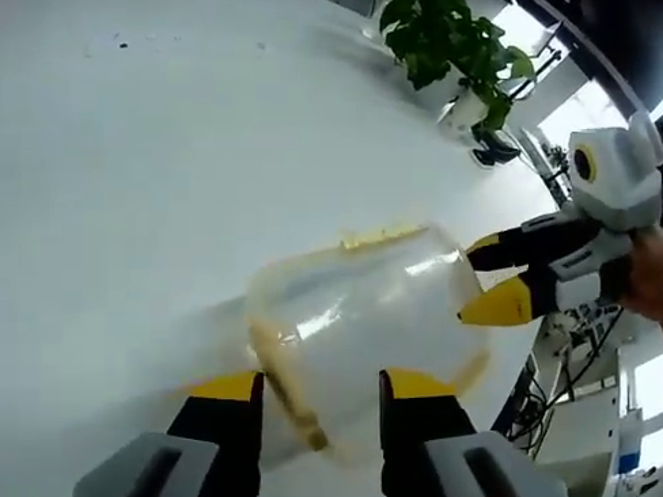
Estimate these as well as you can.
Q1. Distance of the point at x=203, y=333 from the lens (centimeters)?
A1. Roughly 16 cm from the viewpoint.

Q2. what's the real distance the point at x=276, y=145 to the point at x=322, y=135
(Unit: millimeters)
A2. 67 mm

